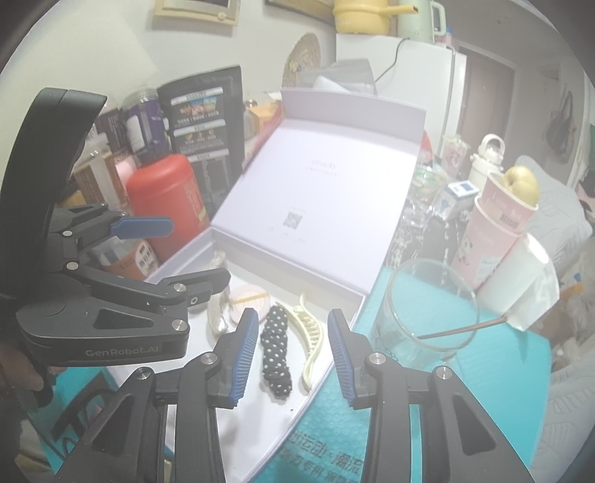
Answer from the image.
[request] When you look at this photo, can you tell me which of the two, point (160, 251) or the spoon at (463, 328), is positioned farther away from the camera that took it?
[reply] point (160, 251)
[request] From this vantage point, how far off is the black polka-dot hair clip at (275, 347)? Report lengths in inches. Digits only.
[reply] 8.3
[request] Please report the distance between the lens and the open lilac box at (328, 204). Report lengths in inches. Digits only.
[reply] 10.2
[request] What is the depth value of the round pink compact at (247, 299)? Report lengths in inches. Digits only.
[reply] 10.4
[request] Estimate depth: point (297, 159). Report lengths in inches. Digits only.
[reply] 11.7
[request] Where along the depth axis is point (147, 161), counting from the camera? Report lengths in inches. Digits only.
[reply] 10.2
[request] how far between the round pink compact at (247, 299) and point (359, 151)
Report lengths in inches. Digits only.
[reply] 9.4
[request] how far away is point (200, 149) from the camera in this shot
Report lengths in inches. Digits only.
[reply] 12.3
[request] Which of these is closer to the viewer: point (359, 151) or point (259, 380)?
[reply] point (259, 380)
